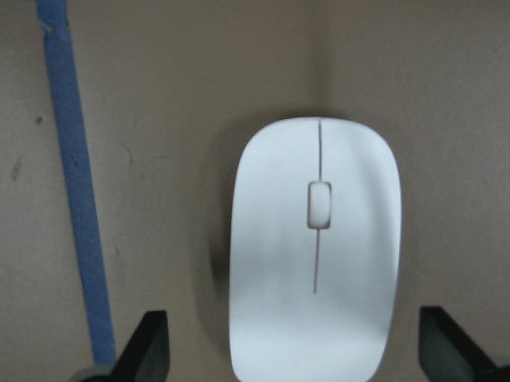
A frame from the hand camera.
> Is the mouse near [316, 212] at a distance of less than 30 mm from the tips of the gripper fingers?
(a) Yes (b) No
b
